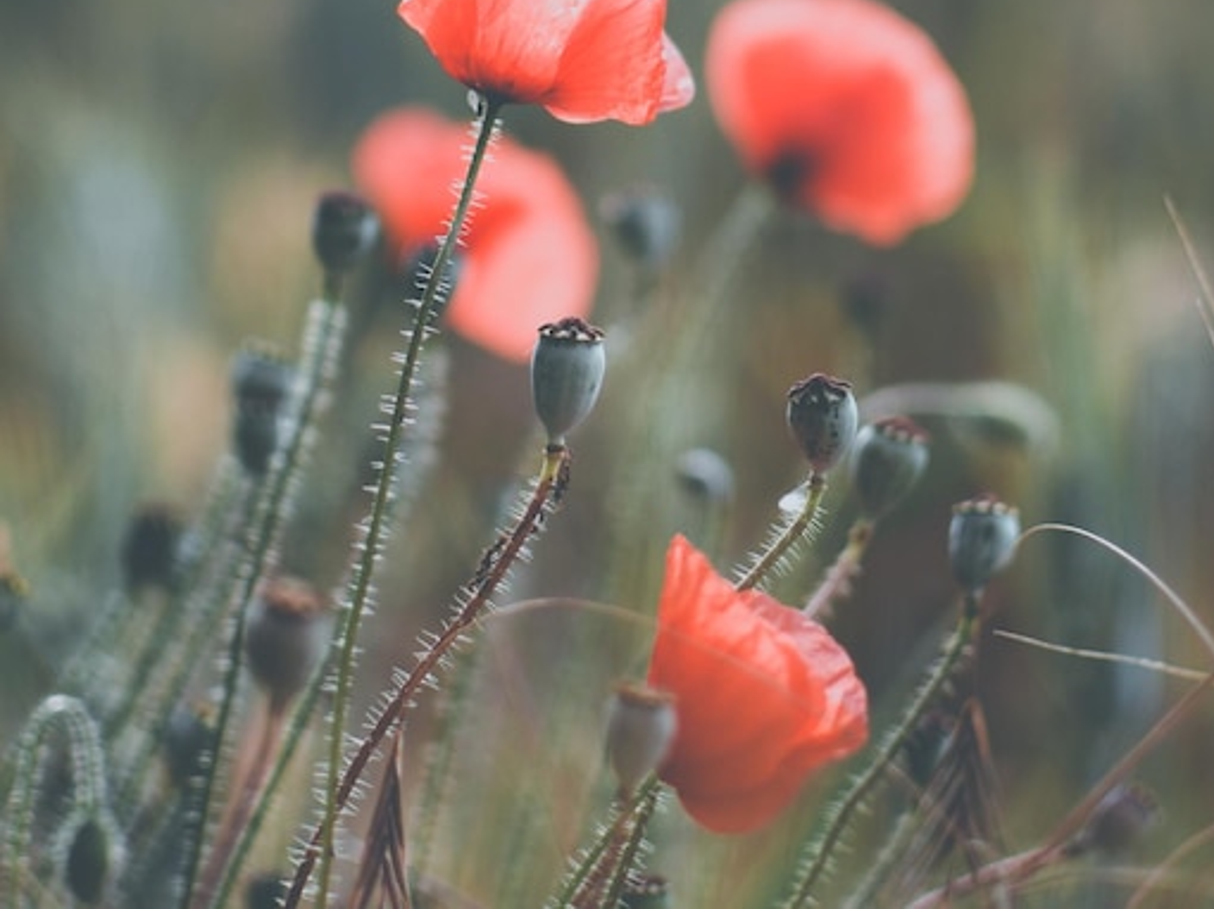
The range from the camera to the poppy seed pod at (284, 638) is 43.6 cm.
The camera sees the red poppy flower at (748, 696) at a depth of 39.6 cm.
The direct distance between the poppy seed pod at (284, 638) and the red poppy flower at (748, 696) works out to 8.0 cm.
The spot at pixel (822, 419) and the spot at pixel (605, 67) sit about 6.1 cm from each other.
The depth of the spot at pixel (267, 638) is 43.6 cm.
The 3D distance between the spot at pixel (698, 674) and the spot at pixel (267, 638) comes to 7.6 cm.
